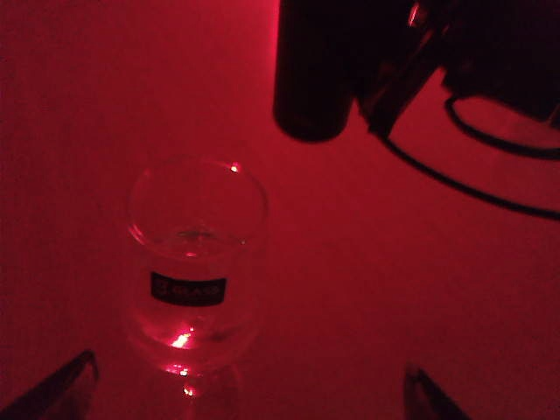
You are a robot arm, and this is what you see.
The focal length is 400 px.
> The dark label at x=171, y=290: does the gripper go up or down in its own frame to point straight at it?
Move the gripper down.
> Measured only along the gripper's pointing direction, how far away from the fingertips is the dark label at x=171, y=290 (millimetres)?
Estimated 56 millimetres.
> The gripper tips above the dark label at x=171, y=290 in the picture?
No.
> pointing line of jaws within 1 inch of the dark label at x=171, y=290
no
